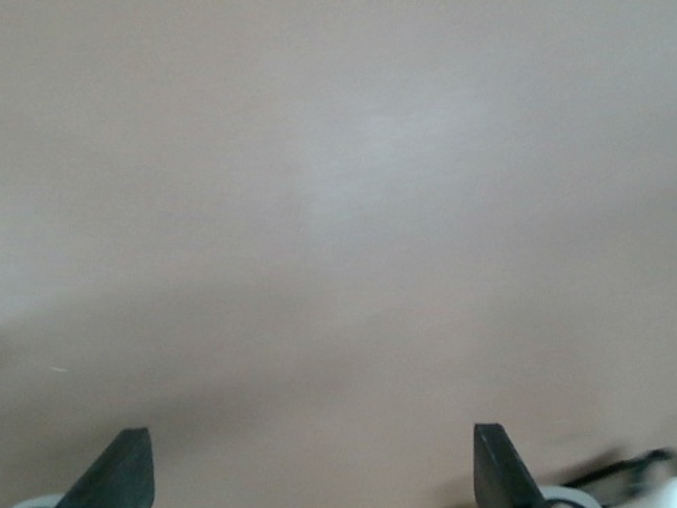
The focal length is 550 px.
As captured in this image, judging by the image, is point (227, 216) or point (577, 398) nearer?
point (227, 216)

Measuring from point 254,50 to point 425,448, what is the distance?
1.353ft

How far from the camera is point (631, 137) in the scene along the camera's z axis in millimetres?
536

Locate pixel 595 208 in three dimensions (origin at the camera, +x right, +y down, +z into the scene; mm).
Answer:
(258, -46, 538)

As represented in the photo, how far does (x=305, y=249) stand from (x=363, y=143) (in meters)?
0.113

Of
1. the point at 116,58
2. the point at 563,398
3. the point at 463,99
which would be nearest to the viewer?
the point at 116,58

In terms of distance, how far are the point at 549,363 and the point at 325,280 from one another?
24.1 cm

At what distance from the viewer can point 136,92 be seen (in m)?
0.487

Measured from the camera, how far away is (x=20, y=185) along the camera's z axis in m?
0.484

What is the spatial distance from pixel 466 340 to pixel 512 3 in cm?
33.0

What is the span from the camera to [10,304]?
19.31 inches

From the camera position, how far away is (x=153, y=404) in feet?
1.672

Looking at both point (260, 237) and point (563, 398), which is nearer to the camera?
point (260, 237)

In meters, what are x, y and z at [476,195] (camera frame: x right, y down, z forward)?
(0.133, -0.057, 0.525)

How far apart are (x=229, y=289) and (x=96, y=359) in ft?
0.441

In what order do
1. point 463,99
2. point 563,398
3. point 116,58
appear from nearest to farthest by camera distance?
point 116,58 < point 463,99 < point 563,398

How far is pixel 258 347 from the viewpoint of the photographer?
51.5 centimetres

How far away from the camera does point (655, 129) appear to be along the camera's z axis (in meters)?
0.537

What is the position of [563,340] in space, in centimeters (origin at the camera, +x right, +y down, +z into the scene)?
(22.6, 8.7, 54.5)

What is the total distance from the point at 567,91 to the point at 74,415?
1.833 ft

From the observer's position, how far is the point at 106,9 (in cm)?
47.8

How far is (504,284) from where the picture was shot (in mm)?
534

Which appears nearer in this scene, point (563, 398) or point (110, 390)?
point (110, 390)
